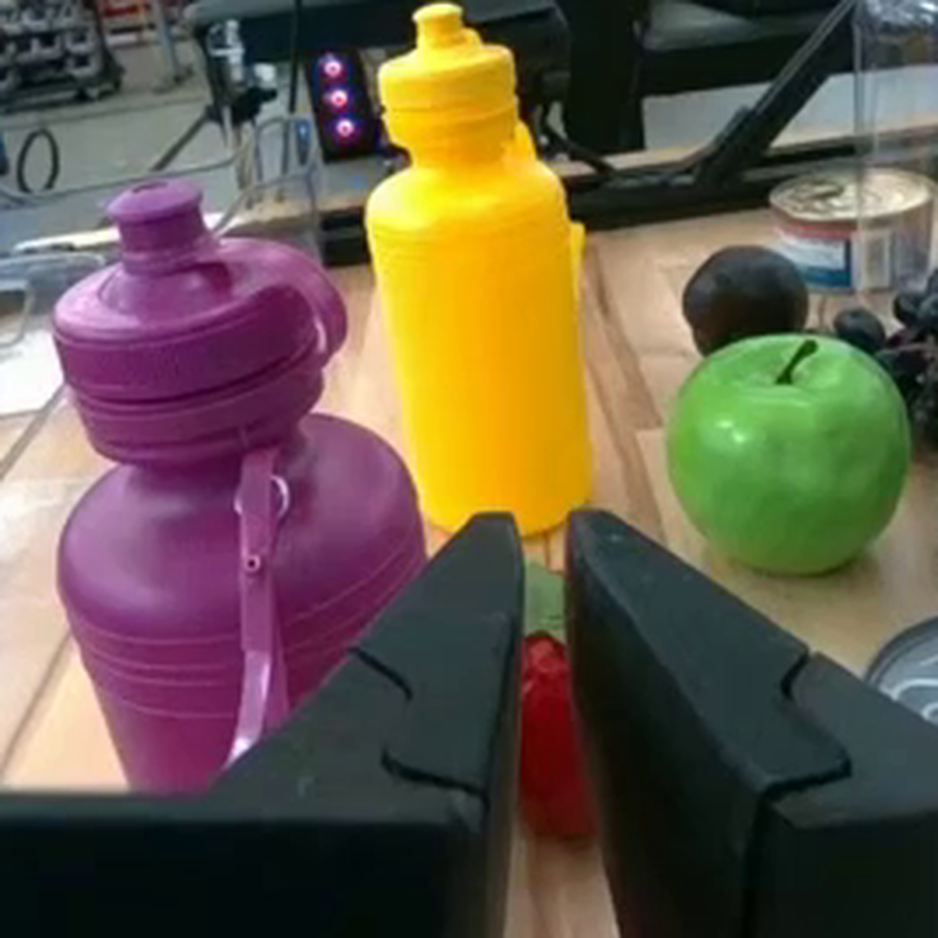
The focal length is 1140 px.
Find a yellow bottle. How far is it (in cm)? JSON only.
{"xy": [474, 253], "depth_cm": 38.7}
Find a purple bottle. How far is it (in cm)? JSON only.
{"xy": [239, 547], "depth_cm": 19.6}
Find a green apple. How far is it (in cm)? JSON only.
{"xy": [792, 442], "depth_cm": 35.9}
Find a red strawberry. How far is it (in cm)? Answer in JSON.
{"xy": [551, 761], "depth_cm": 28.6}
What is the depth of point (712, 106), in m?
1.086
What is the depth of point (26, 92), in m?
5.123
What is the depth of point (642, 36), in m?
1.056
